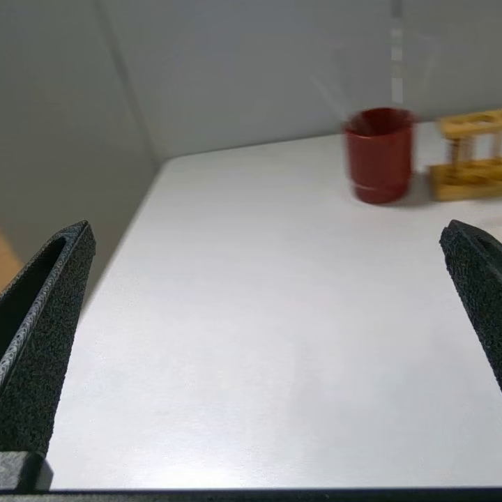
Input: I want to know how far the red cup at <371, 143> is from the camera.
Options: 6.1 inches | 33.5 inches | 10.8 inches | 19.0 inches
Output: 19.0 inches
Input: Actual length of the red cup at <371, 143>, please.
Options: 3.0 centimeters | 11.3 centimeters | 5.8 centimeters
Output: 11.3 centimeters
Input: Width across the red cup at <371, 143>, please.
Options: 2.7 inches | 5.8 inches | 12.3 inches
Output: 2.7 inches
